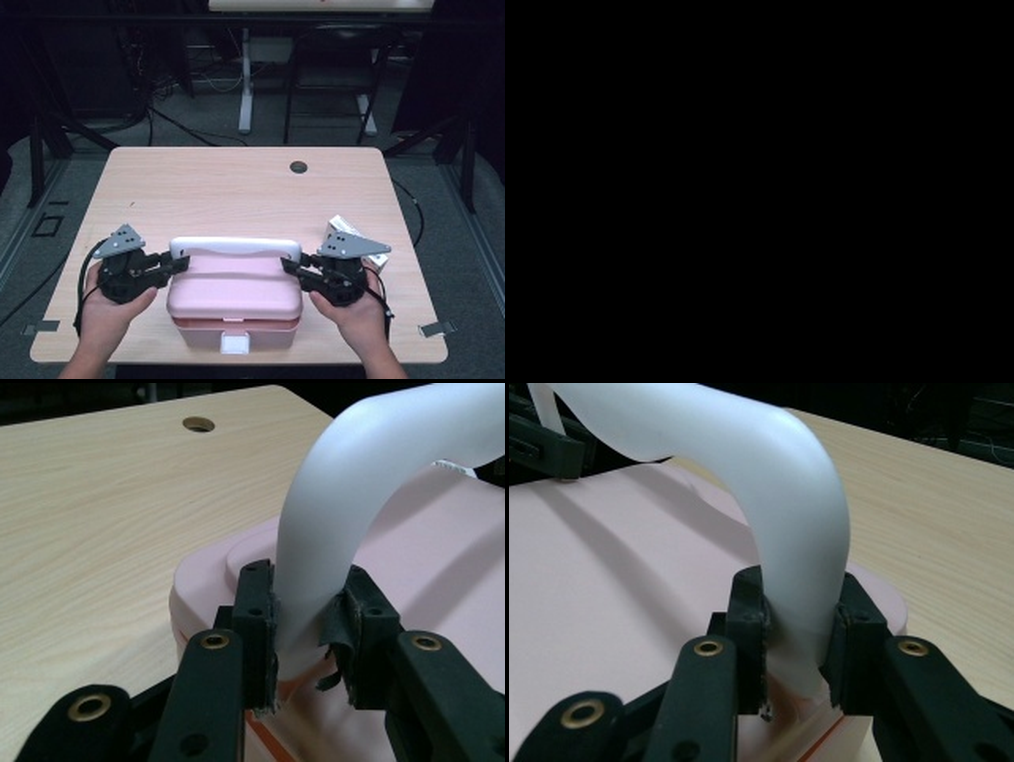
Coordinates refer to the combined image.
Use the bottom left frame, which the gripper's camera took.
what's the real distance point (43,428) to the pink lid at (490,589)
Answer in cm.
about 53 cm
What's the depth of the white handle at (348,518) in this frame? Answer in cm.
about 8 cm
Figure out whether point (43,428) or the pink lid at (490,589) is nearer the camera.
the pink lid at (490,589)
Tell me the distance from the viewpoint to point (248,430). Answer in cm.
about 54 cm
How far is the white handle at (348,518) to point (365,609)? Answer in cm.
about 2 cm
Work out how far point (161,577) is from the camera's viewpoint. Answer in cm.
about 33 cm
